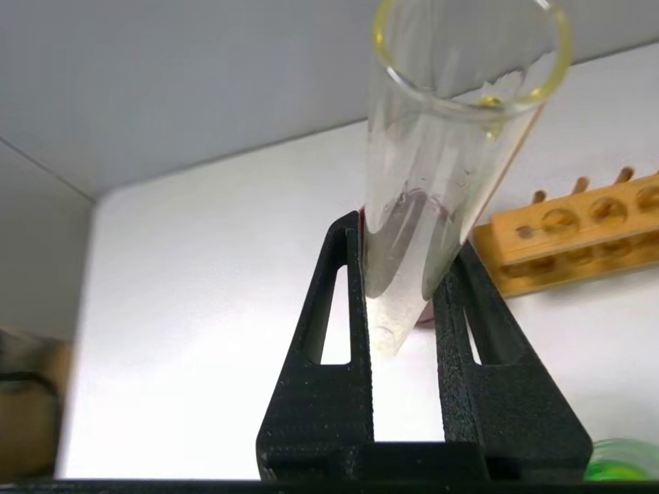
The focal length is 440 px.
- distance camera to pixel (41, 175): 49.8 cm
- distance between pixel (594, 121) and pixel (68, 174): 54.5 cm
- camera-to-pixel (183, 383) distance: 40.3 cm
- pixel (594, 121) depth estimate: 39.3 cm
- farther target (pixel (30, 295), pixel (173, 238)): pixel (30, 295)
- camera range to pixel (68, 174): 50.2 cm
